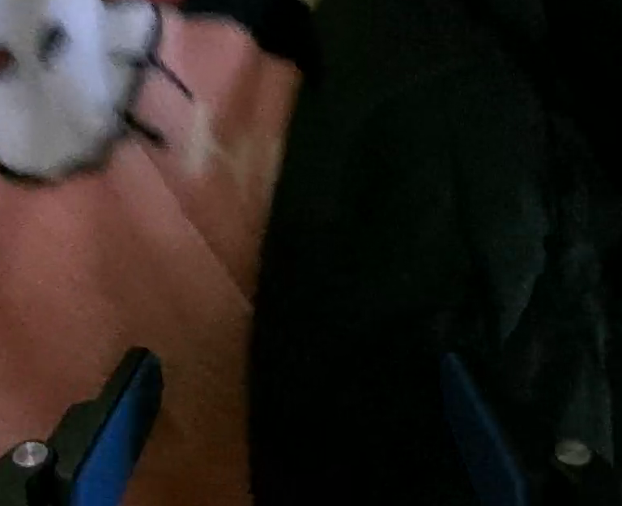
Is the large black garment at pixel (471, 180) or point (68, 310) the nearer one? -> point (68, 310)
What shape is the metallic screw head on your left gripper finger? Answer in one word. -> Round
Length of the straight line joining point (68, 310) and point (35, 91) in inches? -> around 2.6 inches
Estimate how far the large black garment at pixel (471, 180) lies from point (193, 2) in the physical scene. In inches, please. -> around 4.6 inches
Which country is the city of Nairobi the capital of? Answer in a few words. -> It's the capital of Kenya.
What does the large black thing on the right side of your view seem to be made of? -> It seems to be made of dark fabric.
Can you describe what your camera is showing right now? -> My two gripper fingers are in front of a pink-orange cloth with a white cartoon face on it, beside a large piece of black fabric, in dim light.
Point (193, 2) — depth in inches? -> around 6.2 inches
